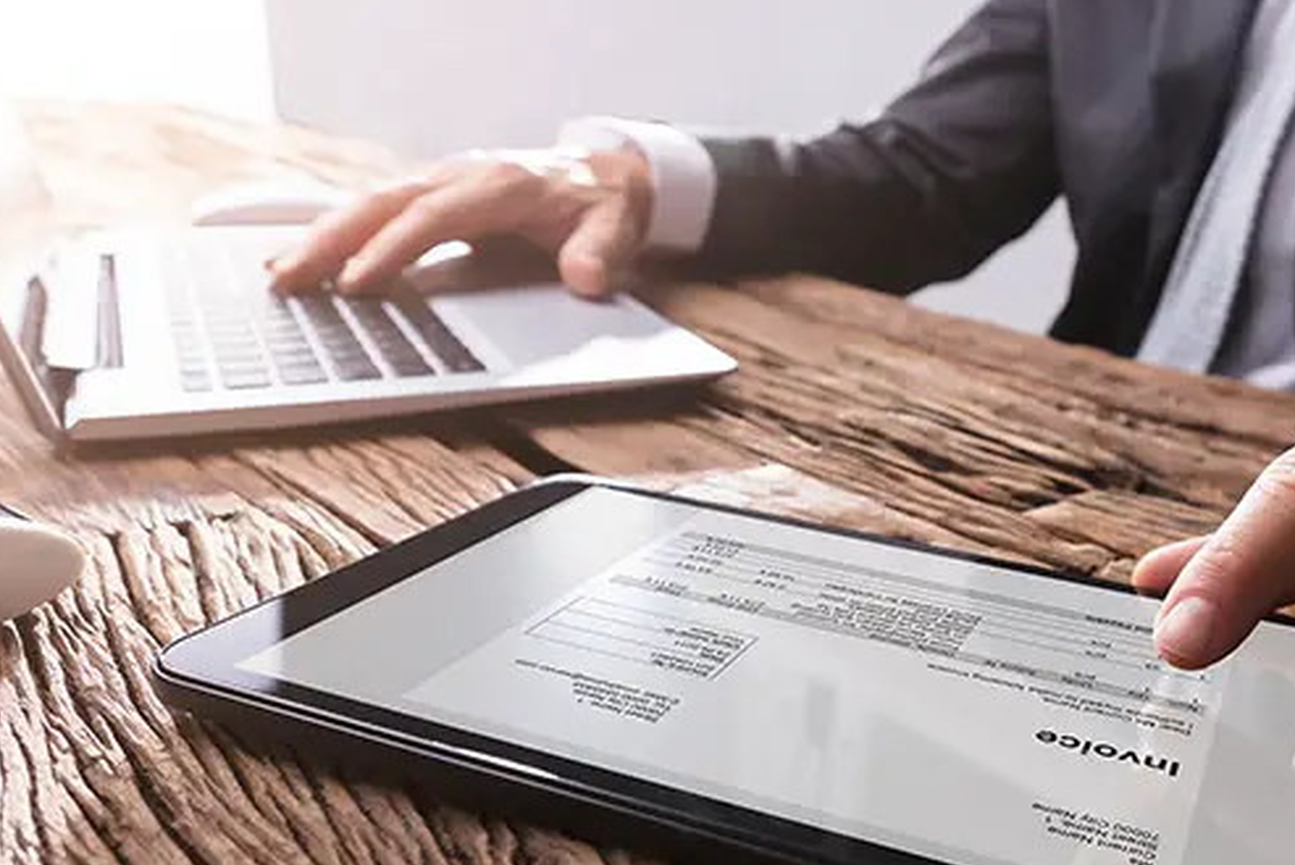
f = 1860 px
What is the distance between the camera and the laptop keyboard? About 62.5 centimeters.
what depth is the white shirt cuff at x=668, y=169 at About 76.8 centimeters.
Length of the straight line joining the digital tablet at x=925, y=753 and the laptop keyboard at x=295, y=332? About 35.2 centimeters.
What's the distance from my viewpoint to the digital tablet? About 35.6 centimeters.
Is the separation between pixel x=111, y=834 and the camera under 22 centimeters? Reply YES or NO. NO.
